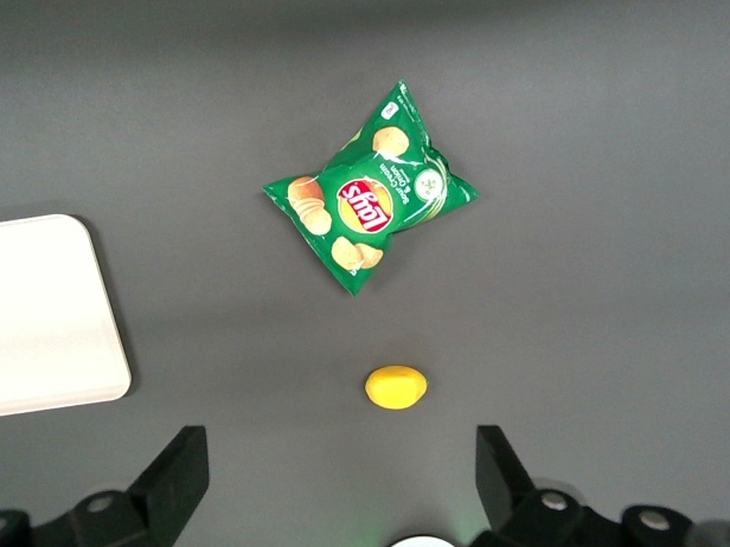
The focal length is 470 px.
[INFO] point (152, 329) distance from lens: 60.7cm
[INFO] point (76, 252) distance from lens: 57.6cm
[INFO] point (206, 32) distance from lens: 51.7cm
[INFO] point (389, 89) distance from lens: 53.3cm
